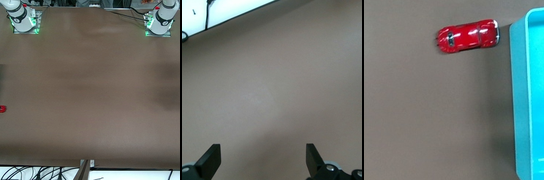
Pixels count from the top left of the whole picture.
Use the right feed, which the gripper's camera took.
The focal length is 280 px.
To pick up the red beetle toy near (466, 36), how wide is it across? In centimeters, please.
4.2 cm.
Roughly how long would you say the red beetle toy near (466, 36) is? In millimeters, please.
107 mm.
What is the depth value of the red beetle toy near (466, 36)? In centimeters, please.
47.7 cm.
